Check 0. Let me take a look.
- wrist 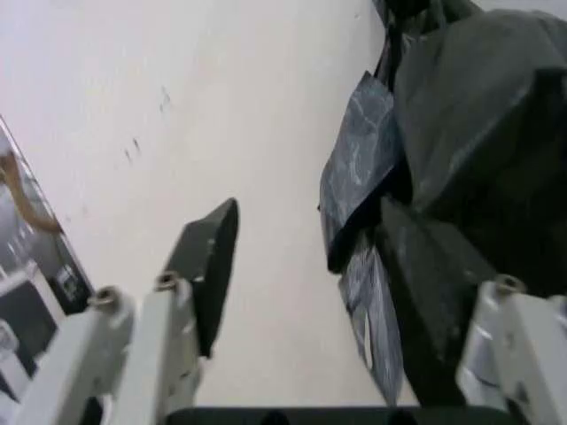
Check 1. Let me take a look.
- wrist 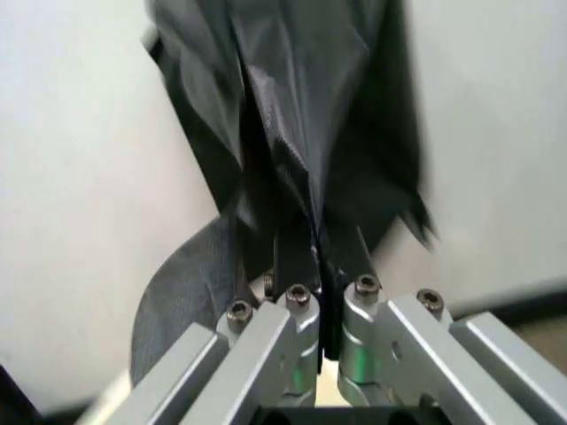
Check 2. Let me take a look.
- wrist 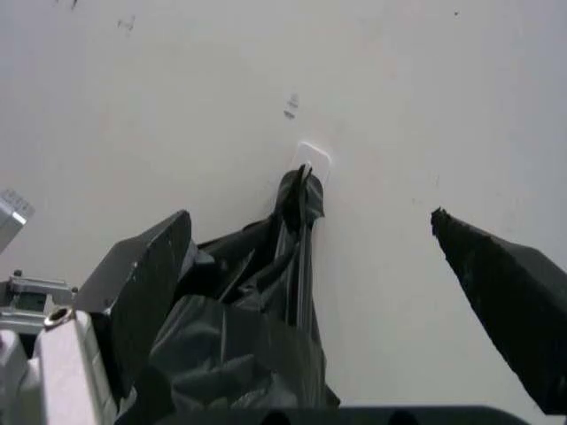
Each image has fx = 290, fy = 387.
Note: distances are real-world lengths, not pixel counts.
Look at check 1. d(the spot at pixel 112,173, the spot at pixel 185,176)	11.7 cm
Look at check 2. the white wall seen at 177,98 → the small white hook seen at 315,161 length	21.7 cm
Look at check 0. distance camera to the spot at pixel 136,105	46.4 cm
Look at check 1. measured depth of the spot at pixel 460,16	31.7 cm
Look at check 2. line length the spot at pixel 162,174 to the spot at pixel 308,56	25.0 cm
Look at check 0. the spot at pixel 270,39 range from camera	34.7 cm
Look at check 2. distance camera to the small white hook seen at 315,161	40.0 cm
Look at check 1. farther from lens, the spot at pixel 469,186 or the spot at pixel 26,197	The spot at pixel 26,197
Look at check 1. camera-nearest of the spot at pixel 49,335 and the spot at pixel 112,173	The spot at pixel 112,173
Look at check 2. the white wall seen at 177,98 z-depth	42.7 cm
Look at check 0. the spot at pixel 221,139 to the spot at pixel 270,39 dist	12.6 cm
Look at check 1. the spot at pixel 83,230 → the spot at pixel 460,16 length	58.8 cm
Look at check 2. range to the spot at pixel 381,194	39.0 cm
